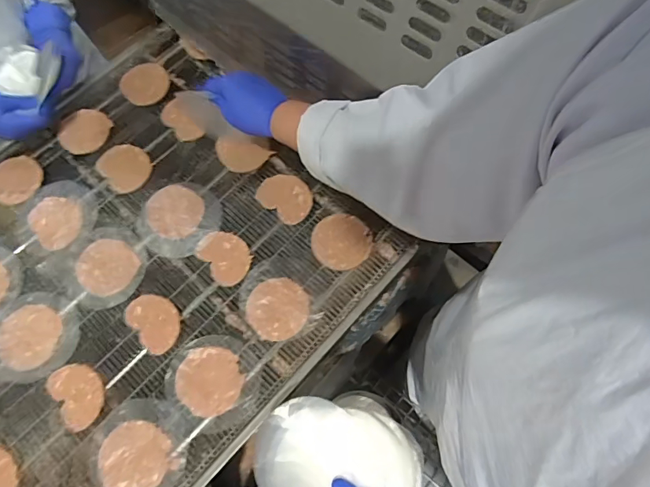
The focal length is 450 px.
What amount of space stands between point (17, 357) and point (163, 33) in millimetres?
596

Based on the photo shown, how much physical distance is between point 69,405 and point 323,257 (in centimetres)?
38.3

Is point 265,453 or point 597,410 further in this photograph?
point 265,453

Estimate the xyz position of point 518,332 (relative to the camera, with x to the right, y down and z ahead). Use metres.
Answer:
(0.104, 0.048, 0.236)

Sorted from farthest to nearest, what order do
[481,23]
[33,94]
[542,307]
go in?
[33,94] → [481,23] → [542,307]

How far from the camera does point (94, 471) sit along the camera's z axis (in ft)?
1.834

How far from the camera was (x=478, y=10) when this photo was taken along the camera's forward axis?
1.328 feet

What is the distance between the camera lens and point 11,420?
23.14 inches

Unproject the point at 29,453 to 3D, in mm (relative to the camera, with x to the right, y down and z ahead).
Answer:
(-369, 263, 571)

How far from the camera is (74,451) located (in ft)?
1.866

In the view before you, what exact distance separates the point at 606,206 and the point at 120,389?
0.601 m

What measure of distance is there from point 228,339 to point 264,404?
99 mm

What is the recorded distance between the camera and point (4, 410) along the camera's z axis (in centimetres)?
59.2

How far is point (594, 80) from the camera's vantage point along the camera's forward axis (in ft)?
0.688

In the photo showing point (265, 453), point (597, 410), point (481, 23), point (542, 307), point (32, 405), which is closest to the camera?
point (597, 410)

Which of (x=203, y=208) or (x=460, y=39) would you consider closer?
(x=460, y=39)

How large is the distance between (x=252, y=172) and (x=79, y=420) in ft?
1.373

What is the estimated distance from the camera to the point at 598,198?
0.670 ft

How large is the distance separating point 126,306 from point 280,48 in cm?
41.1

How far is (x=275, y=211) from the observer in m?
0.683

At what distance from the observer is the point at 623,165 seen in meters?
0.194

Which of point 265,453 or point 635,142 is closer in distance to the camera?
point 635,142

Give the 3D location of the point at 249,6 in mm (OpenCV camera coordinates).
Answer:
(-96, -301, 571)
